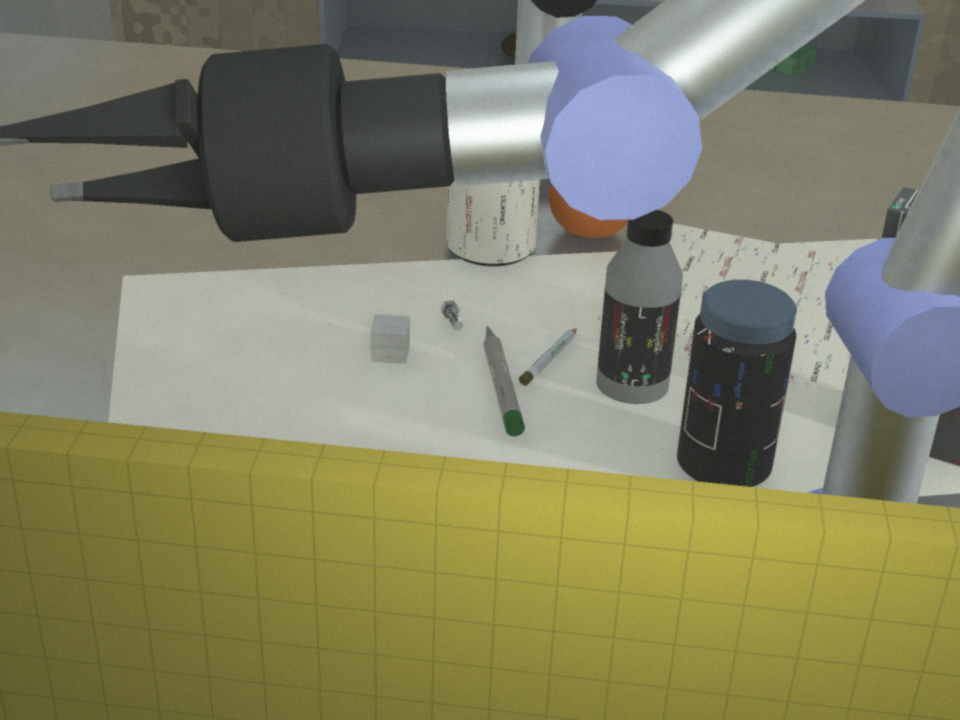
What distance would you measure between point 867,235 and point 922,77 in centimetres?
249.4

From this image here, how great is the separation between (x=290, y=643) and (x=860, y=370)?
0.373 metres

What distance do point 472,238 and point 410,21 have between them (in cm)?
133.0

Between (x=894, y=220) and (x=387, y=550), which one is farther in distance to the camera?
(x=894, y=220)

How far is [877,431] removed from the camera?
2.457 ft

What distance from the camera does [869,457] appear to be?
29.87 inches

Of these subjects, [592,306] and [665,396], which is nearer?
[665,396]

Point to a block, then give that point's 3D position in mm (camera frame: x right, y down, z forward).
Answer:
[390, 339], at (-64, -15, 998)

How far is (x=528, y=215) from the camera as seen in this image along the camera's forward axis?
3.679 feet

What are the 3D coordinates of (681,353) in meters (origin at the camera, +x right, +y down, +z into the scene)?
(0.149, -0.005, 1.033)

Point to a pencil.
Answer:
(547, 357)

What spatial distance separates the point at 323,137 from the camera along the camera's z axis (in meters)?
0.588

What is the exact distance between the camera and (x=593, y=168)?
1.960ft

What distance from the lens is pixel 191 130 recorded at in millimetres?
586

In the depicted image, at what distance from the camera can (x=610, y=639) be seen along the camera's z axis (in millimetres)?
486

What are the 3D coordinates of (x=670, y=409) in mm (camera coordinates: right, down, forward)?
(132, 34, 972)

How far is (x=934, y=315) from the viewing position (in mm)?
693

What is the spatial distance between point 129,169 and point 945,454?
75.0cm

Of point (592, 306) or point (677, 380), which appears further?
point (592, 306)
